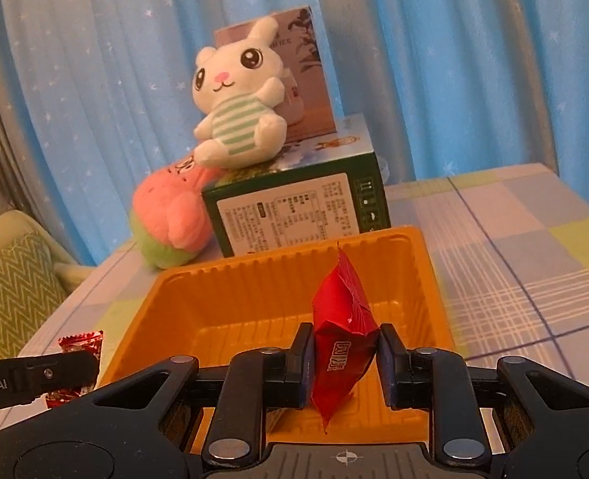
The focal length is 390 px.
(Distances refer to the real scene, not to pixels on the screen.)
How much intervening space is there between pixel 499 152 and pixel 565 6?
12.08 inches

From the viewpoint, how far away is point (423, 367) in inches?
3.65

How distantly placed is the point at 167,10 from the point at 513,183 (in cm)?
77.2

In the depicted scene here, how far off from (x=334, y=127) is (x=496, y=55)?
321mm

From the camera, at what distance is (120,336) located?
1.515ft

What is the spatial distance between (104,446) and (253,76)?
17.41 inches

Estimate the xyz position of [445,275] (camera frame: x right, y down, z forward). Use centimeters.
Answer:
(15.7, 3.8, 39.7)

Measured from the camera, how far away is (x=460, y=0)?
56.1 centimetres

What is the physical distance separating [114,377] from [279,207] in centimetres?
25.2

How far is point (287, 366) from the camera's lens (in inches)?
3.79

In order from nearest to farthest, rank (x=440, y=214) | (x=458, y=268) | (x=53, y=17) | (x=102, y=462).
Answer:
(x=102, y=462) → (x=458, y=268) → (x=440, y=214) → (x=53, y=17)

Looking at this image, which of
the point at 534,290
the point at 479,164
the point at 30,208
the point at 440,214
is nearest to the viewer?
the point at 534,290

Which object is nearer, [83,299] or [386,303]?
[386,303]

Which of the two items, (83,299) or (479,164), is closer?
(83,299)

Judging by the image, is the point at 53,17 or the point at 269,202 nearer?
the point at 269,202

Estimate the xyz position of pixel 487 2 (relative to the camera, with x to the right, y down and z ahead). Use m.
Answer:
(0.303, -0.391, 0.516)

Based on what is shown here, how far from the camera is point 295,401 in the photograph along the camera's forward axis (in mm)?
90

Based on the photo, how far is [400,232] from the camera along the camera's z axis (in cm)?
35.3

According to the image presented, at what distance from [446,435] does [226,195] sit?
1.359 feet

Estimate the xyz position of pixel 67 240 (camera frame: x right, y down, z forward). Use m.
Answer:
(-0.868, 0.004, 1.346)

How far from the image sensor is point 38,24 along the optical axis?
93.8 cm

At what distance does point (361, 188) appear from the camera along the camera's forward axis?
42.7 centimetres

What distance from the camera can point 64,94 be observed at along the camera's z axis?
3.404 ft
